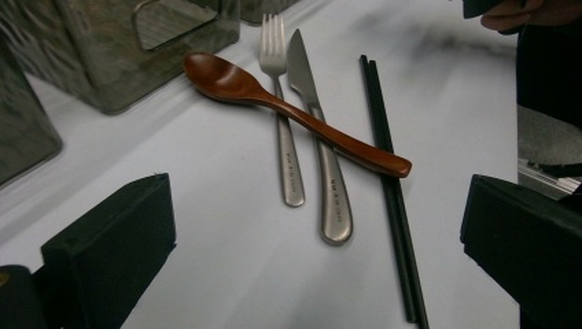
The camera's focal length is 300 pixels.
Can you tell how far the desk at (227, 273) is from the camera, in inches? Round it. 6
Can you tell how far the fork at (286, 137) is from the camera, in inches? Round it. 8
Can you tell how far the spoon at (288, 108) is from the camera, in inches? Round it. 8
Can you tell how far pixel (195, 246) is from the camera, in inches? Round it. 6
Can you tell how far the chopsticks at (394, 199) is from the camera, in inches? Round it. 7
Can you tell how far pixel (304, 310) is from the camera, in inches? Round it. 5
